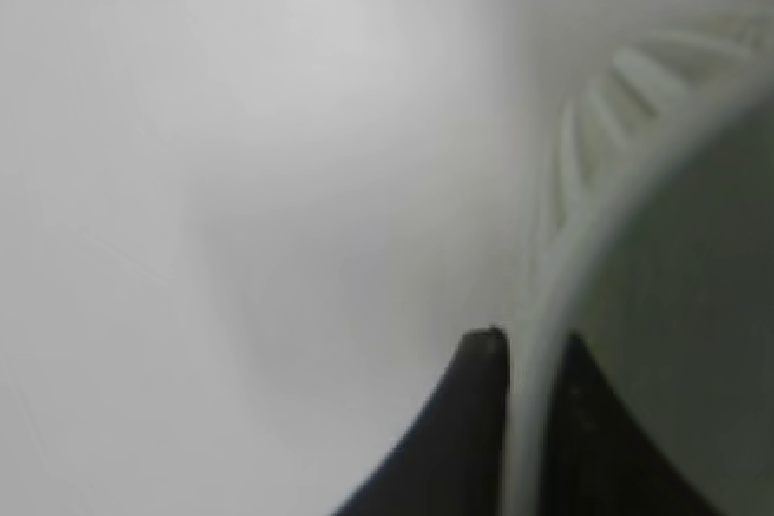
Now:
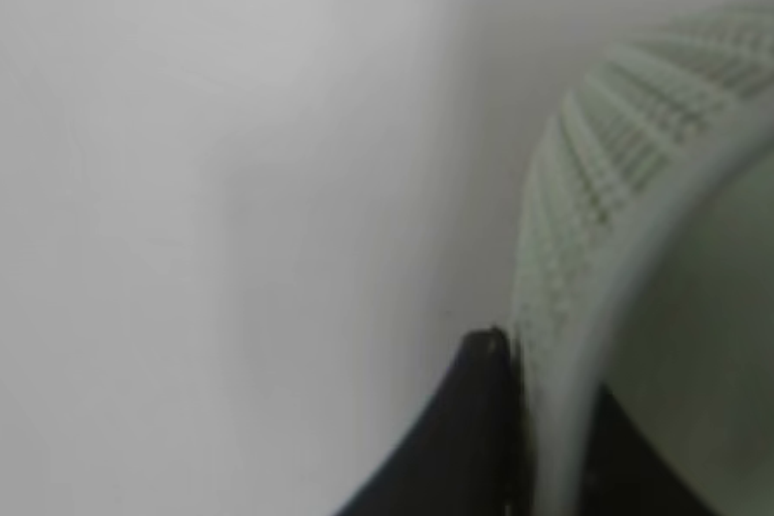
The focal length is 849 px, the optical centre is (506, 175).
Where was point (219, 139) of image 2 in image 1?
out of view
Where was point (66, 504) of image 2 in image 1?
out of view
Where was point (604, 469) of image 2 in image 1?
on the gripper
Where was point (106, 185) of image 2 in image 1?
out of view
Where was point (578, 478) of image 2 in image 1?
on the gripper
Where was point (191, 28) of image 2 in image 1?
out of view
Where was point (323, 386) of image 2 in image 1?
out of view
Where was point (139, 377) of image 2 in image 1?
out of view
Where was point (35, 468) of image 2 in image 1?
out of view
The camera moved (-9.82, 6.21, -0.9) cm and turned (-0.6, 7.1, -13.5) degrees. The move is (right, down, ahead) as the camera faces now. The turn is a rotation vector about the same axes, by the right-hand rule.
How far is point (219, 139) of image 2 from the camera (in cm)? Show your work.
In image 1: out of view, so can't triangulate
Depth ≈ 16.3 cm
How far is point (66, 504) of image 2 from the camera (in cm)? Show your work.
In image 1: out of view, so can't triangulate
Depth ≈ 18.5 cm
